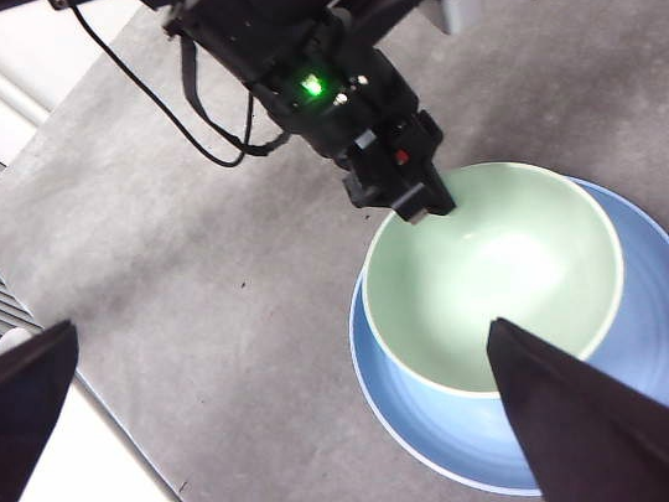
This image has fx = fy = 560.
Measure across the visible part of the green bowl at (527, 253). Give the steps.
True span ≈ 14.2 cm
Edge pixels: (372, 326), (611, 224)
Apparent span = √((611 - 372)² + (326 - 224)²) = 260 px
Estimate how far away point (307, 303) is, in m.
0.44
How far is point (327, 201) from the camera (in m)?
0.48
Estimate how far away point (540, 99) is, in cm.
43.1
